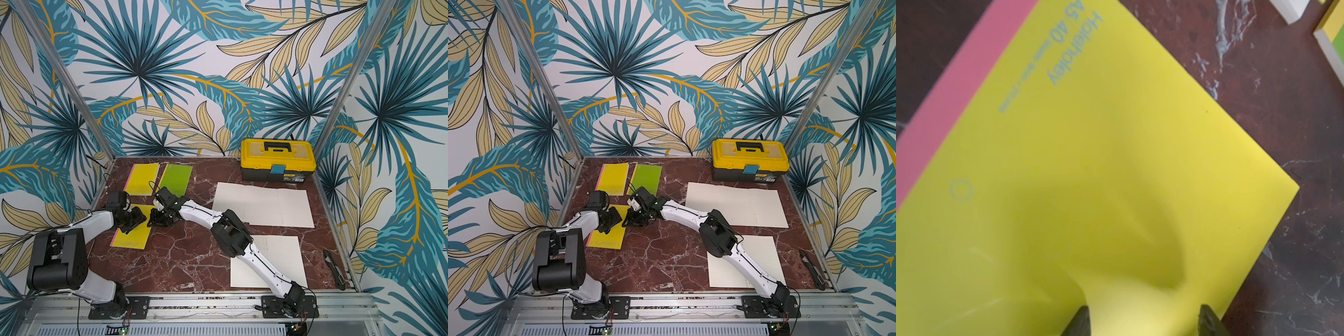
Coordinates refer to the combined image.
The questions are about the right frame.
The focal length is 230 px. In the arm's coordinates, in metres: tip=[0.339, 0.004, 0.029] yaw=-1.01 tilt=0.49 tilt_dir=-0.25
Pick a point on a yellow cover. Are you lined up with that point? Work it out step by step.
Yellow cover: at (1101, 141)
Where the gripper would land: (1137, 301)
Gap right in the image ≈ -0.015 m
Gap up in the image ≈ 0.067 m
Image right, in the arm's axes = (cos(yaw), sin(yaw)) = (cos(-1.01), sin(-1.01)) = (0.532, -0.847)
Image up, in the arm's axes = (-sin(yaw), cos(yaw)) = (0.847, 0.532)
Move = gap right × image right + gap up × image up = -0.015 × (0.532, -0.847) + 0.067 × (0.847, 0.532) = (0.049, 0.048) m
Target = tip + move = (0.339, 0.004) + (0.049, 0.048) = (0.388, 0.052) m
Length of the move = √(0.049² + 0.048²) = 0.069 m
Lined up (within 0.02 m)? 0.069 ≥ 0.02, so no
